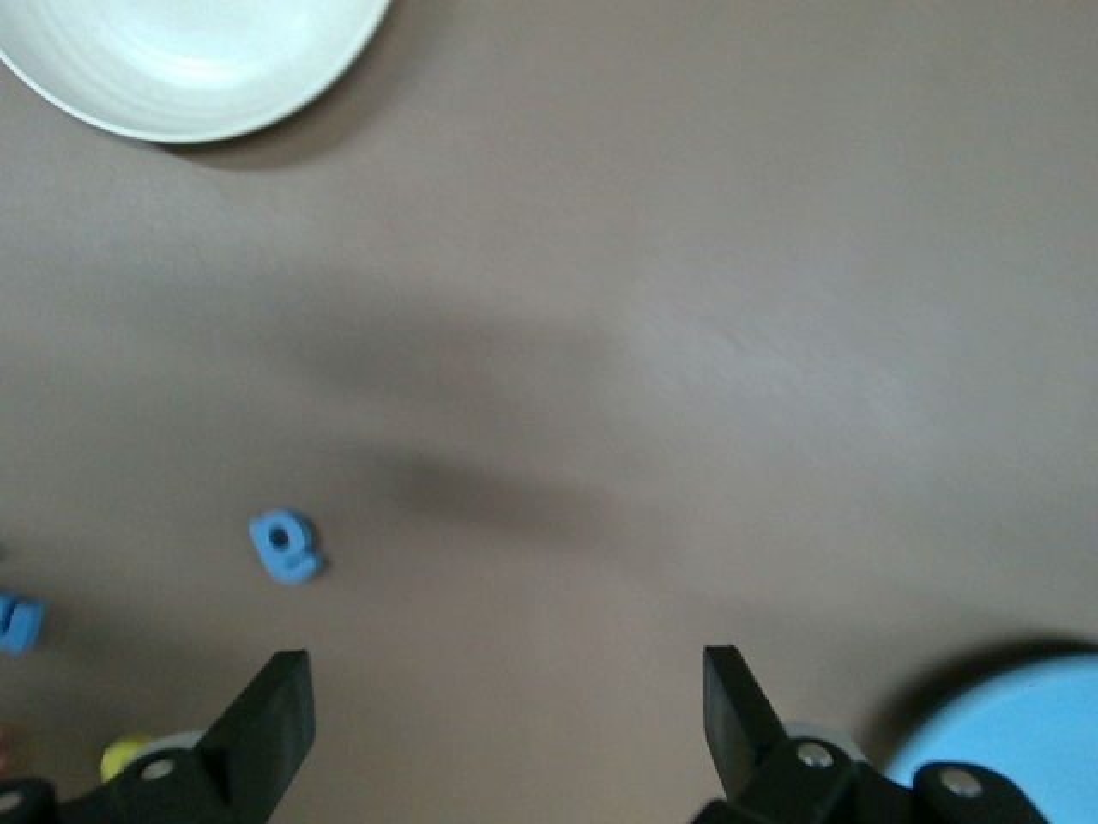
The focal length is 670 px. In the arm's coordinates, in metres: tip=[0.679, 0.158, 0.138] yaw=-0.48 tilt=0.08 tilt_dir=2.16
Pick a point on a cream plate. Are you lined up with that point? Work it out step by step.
Cream plate: at (191, 62)
Where the gripper would land: (546, 519)
Offset right in the image ≈ -0.152 m
Offset up in the image ≈ 0.205 m
Image right, in the arm's axes = (cos(yaw), sin(yaw)) = (cos(-0.48), sin(-0.48)) = (0.887, -0.462)
Image up, in the arm's axes = (-sin(yaw), cos(yaw)) = (0.462, 0.887)
Move = offset right × image right + offset up × image up = -0.152 × (0.887, -0.462) + 0.205 × (0.462, 0.887) = (-0.040, 0.252) m
Target = tip + move = (0.679, 0.158) + (-0.040, 0.252) = (0.639, 0.410) m
Length of the move = √((-0.040)² + 0.252²) = 0.255 m
Lined up (within 0.02 m)? 0.255 ≥ 0.02, so no
